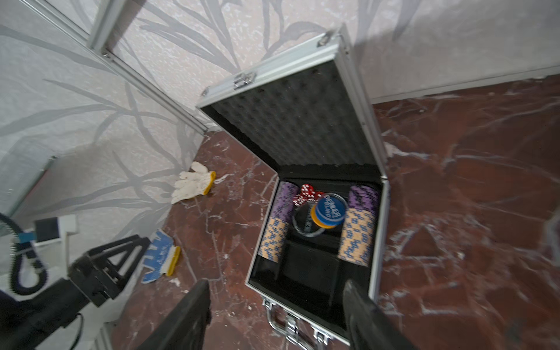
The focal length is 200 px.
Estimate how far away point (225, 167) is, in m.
0.611
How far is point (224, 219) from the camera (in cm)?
51.4
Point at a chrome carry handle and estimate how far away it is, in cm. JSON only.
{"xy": [288, 331], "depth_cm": 29.2}
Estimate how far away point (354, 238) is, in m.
0.270
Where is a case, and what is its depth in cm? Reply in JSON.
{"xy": [294, 108], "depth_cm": 23.9}
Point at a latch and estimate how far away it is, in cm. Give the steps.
Location: (243, 79)
Edges: (234, 83), (256, 74)
Apparent span = √((256 − 234)² + (83 − 74)²) = 24 px
Actual span ≈ 2.5 cm
Distance from the camera = focal length × actual span ÷ apparent span = 200 × 2.5 ÷ 24 = 20.8 cm
